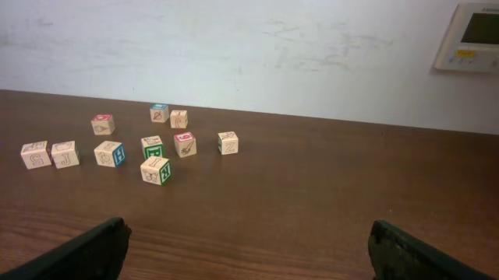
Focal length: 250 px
i need the depth for the animal block seen at [184, 139]
Use cm. Round it. 43 centimeters.
Find the distance between the pale wooden cube seen at [35, 151] and the camera. Use cm. Round it. 38 centimeters.
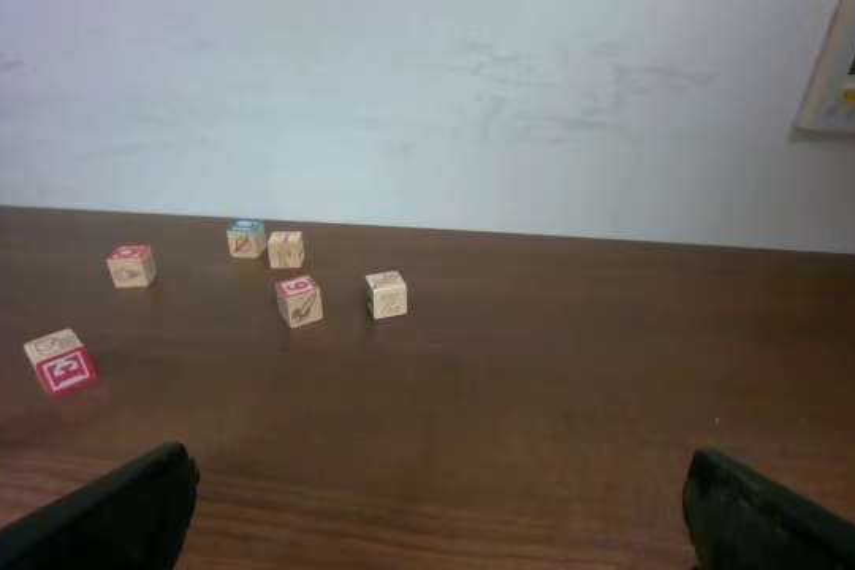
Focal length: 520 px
i need the depth for the pale wooden cube seen at [387, 285]
Use cm. Round it. 45 centimeters.
